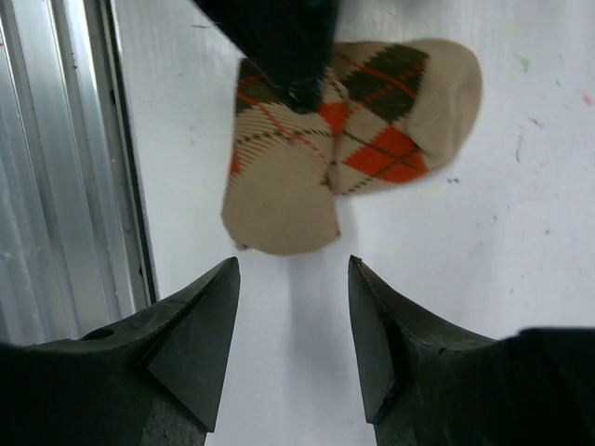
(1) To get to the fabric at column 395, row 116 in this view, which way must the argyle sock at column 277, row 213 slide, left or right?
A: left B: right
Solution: B
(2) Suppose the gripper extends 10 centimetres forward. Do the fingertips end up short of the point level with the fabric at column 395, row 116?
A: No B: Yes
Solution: A
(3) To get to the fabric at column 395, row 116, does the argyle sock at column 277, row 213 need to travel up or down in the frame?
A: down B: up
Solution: B
